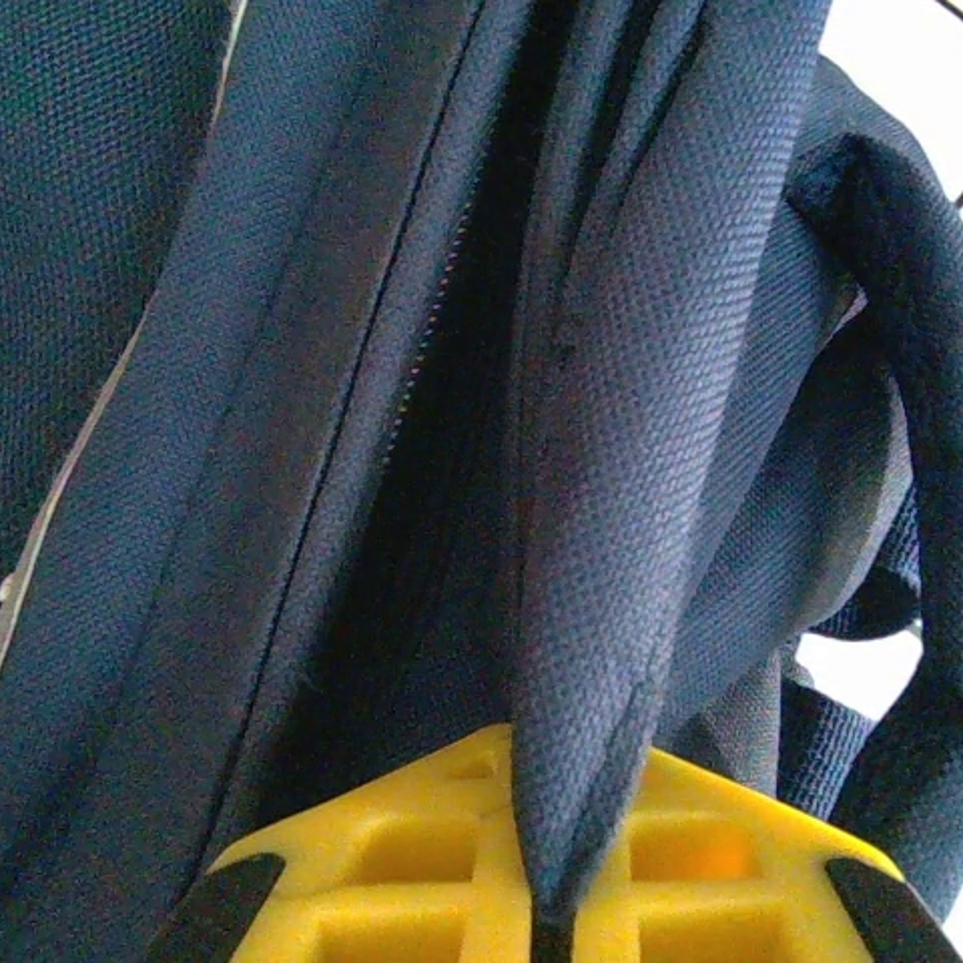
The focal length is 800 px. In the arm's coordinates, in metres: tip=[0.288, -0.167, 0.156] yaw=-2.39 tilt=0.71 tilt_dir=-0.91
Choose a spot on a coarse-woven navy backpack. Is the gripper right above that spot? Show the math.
Coarse-woven navy backpack: at (386, 360)
Spot straight below the gripper: (503, 722)
Gap right in the picture ≈ -0.018 m
Gap up in the picture ≈ 0.045 m
Picture right, in the arm's axes = (cos(yaw), sin(yaw)) = (cos(-2.39), sin(-2.39)) = (-0.731, -0.683)
Picture up, in the arm's axes = (-sin(yaw), cos(yaw)) = (0.683, -0.731)
Move = gap right × picture right + gap up × picture up = -0.018 × (-0.731, -0.683) + 0.045 × (0.683, -0.731) = (0.044, -0.021) m
New position = tip + move = (0.288, -0.167) + (0.044, -0.021) = (0.332, -0.188) m
Distance to move = √(0.044² + (-0.021)²) = 0.049 m
Lined up (within 0.02 m)? 0.049 ≥ 0.02, so no
